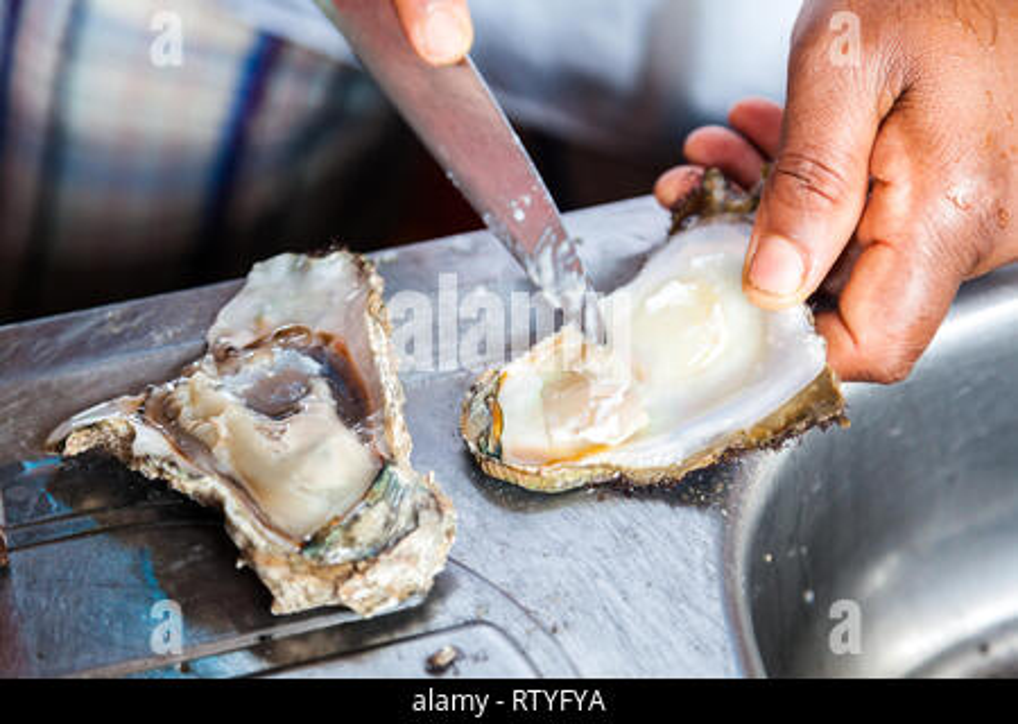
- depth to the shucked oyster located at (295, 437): 41.5 cm
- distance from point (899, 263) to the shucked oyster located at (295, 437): 17.1 cm
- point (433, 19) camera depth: 37.7 cm
